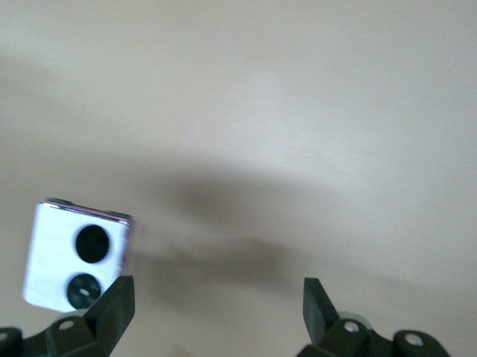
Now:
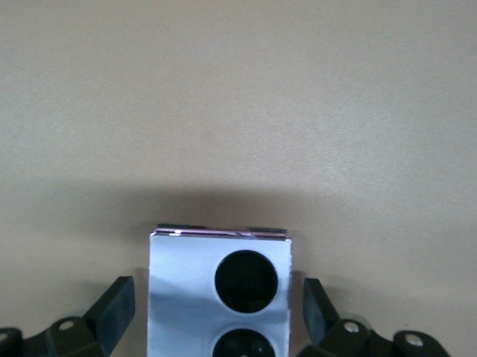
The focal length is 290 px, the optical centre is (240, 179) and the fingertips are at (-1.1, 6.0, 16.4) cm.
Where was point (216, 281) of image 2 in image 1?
[74, 241]
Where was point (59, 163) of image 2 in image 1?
out of view
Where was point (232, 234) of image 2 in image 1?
[92, 213]
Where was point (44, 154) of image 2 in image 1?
out of view
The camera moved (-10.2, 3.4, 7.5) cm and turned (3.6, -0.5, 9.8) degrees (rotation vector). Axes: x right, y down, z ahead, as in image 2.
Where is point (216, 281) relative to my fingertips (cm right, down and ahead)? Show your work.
Match in image 1: (74, 241)
Lens distortion: small
With the camera's turn undone = (74, 241) rotated by (-3.6, 0.5, -9.8) degrees = (89, 288)
Disparity in x = 89 - 216 = -127 px
Pixels from centre = 89 - 240 = -151 px
Depth = (focal length · move right - pixels from centre · move ahead) / disparity = (290 · (-10.2) - (-151) · 7.5) / (-127) = (-2958 - (-1132.5)) / (-127) = -1825.5 / (-127) = 14.4 cm
Right of the camera = (x - centre x) · depth / focal length = (216 - 240) · 14.4 / 290 = -1.2 cm
Down from the camera = (y - centre y) · depth / focal length = (281 - 179) · 14.4 / 290 = 5.1 cm
From the fingertips = (right, down, depth) - fingertips = (-1.2, 5.1, 14.4) - (-1.1, 6.0, 16.4) = (-0.1, -0.9, -2.0) cm
Between the fingers? maybe
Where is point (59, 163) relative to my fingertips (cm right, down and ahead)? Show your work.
Match in image 1: out of view, so can't triangulate
Depth ≈ 17.2 cm
Right of the camera = (x - centre x) · depth / focal length = (59 - 240) · 17.2 / 290 = -10.7 cm
Down from the camera = (y - centre y) · depth / focal length = (163 - 179) · 17.2 / 290 = -0.9 cm
From the fingertips = (right, down, depth) - fingertips = (-10.7, -0.9, 17.2) - (-1.1, 6.0, 16.4) = (-9.6, -6.9, 0.8) cm
Between the fingers? no
